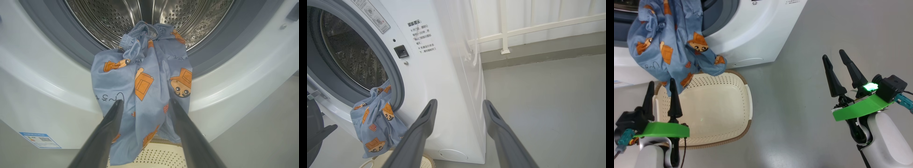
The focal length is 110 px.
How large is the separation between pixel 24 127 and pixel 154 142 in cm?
30.7

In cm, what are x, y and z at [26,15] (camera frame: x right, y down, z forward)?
(-13.9, -7.4, 12.2)

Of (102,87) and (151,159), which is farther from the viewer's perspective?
(151,159)

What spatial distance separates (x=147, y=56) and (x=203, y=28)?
33.9 centimetres

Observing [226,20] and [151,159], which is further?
[151,159]

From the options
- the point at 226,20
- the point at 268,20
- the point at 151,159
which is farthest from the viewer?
the point at 151,159

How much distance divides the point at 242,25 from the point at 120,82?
20.0 cm

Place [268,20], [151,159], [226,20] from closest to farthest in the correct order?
[268,20], [226,20], [151,159]

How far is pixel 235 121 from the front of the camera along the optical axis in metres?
0.306

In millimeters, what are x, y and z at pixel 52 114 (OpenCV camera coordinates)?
(-187, 67, 217)

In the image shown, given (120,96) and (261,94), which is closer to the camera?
(120,96)

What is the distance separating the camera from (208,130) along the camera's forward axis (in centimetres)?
33.6

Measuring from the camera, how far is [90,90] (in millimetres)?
205

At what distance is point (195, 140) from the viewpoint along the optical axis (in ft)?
0.205

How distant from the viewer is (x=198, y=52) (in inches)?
9.28

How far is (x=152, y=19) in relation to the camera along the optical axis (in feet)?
1.538

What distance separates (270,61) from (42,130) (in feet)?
1.595

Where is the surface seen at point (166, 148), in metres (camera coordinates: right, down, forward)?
(0.050, 0.189, 0.317)

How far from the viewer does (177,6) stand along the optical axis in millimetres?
451

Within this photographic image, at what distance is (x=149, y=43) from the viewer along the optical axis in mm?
228

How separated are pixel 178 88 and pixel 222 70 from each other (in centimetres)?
9.2

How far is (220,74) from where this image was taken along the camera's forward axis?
21.6cm
